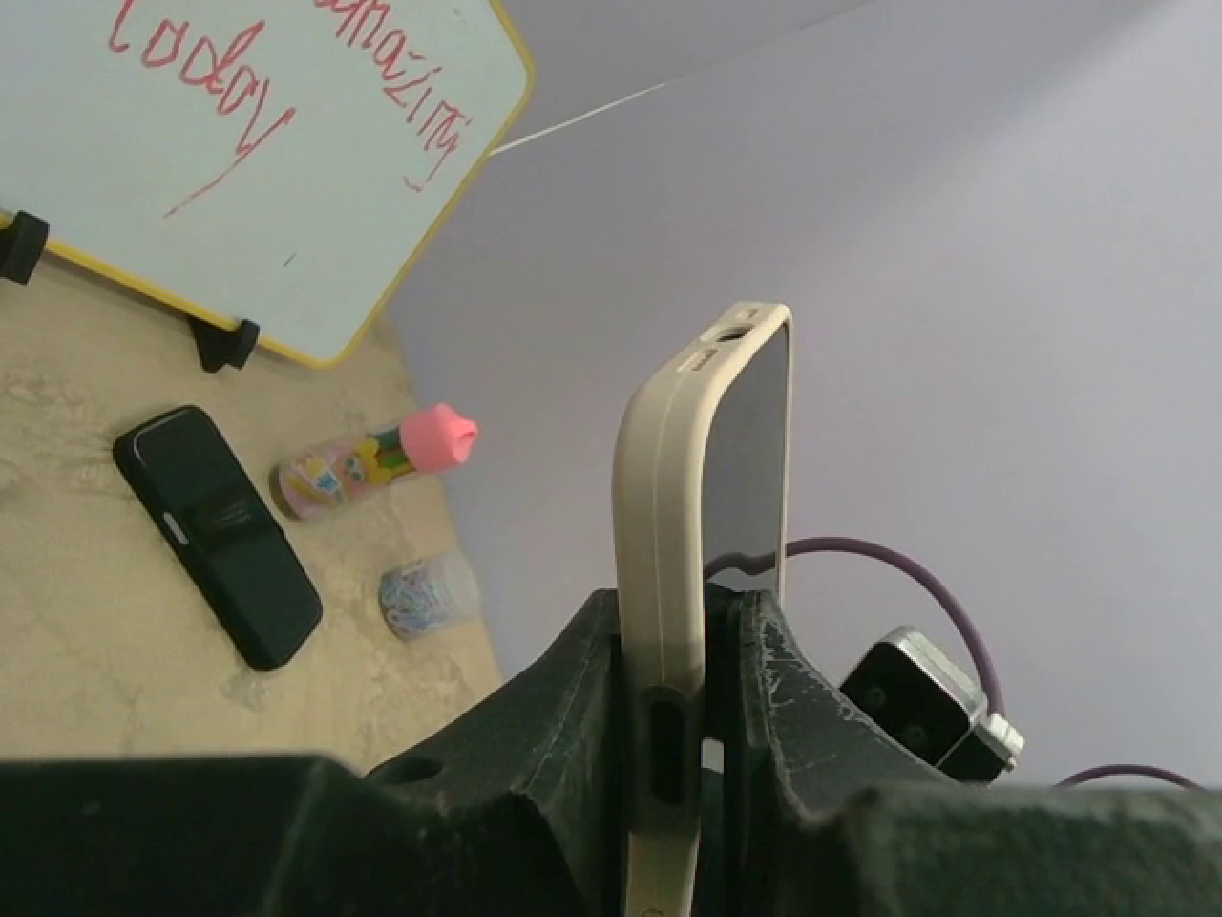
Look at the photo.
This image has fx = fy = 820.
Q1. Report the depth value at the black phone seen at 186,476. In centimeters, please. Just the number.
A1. 44.0

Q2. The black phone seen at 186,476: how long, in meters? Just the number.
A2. 0.149

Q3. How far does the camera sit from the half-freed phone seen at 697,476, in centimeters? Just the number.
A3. 10.3

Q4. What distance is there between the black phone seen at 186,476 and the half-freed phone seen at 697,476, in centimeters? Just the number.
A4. 44.5

